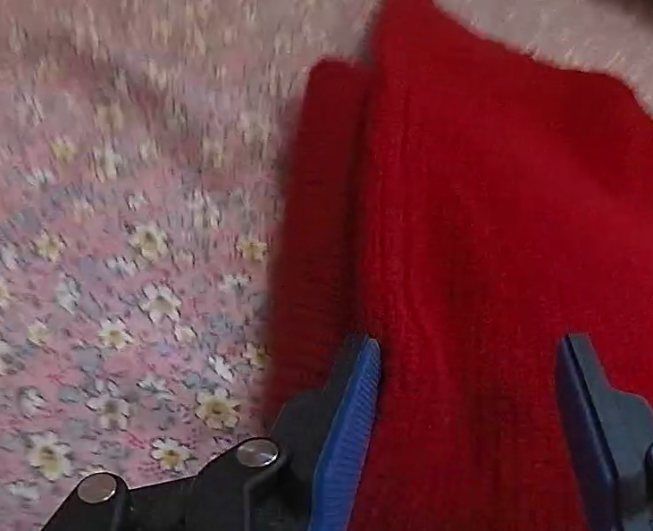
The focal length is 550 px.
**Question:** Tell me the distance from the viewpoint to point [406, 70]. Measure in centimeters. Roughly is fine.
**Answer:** Estimated at 20 centimeters.

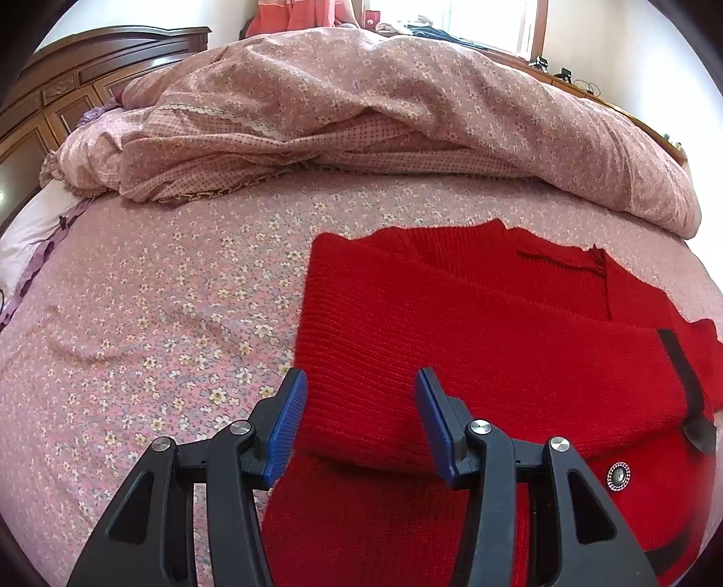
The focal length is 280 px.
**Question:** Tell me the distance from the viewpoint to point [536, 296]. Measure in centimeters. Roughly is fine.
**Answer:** Estimated at 19 centimeters.

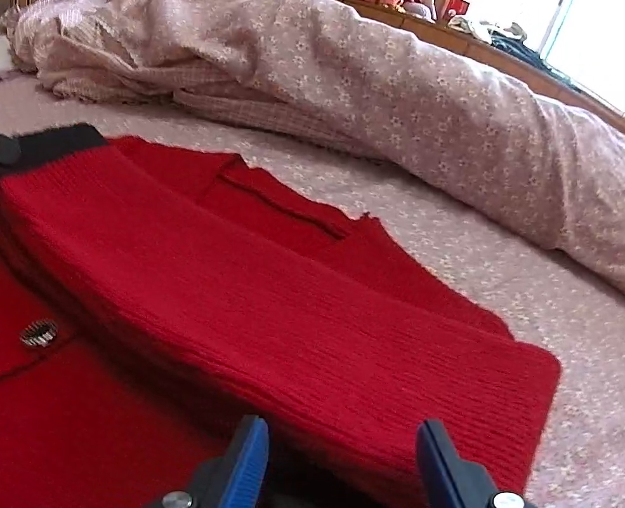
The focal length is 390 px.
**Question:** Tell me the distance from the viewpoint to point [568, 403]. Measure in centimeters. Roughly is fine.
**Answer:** Estimated at 21 centimeters.

